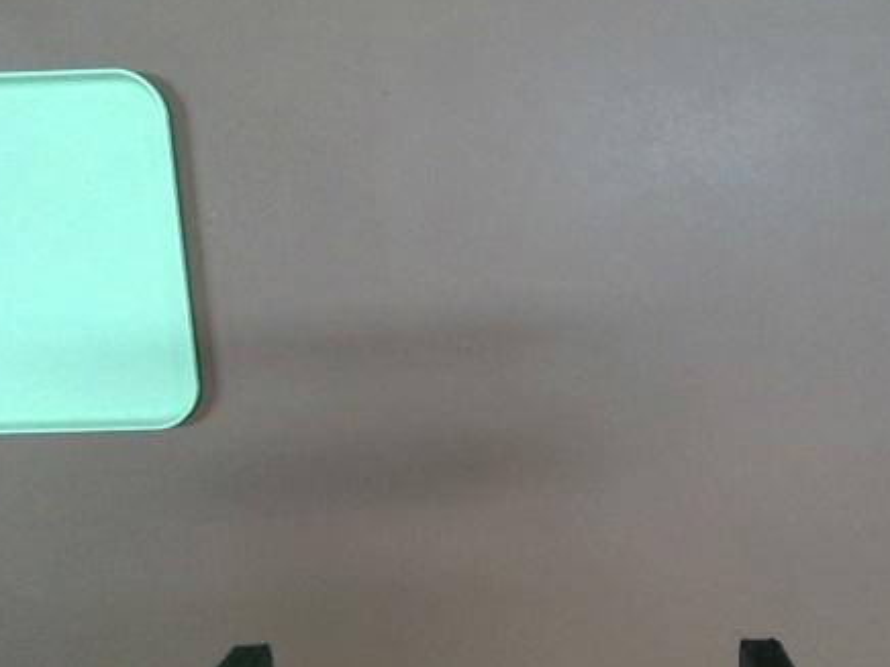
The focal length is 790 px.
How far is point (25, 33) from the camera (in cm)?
56.4
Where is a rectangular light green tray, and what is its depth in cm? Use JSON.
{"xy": [45, 272], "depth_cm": 59.2}
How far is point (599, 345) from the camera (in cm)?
59.8
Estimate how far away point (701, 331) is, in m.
0.595
